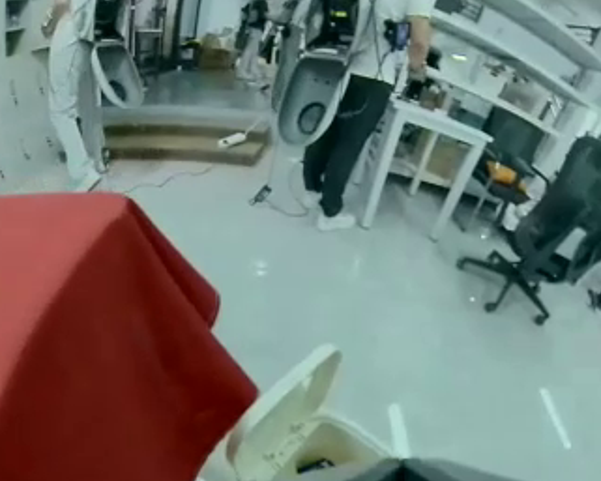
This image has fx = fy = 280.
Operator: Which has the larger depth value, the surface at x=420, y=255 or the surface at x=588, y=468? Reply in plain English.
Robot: That's the surface at x=420, y=255.
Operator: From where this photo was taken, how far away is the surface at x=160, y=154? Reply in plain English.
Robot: Close to 237 cm.
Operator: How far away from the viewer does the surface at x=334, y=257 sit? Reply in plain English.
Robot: Looks like 152 cm.
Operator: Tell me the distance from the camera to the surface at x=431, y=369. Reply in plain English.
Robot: Approximately 96 cm.
